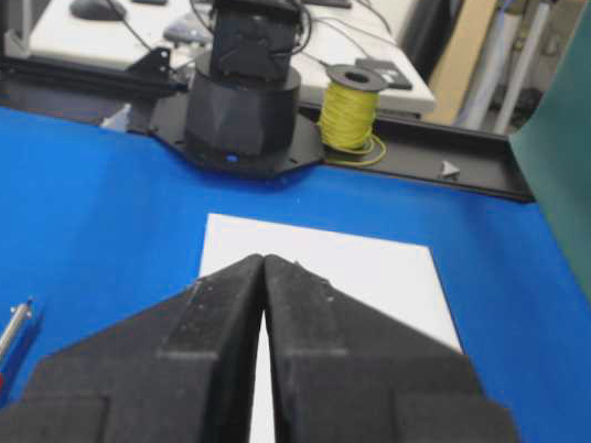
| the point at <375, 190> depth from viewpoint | 663 millimeters. |
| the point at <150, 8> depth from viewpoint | 1158 millimeters. |
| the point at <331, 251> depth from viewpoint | 553 millimeters. |
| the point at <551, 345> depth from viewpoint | 513 millimeters. |
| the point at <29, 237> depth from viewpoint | 501 millimeters. |
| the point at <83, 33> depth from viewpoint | 1012 millimeters. |
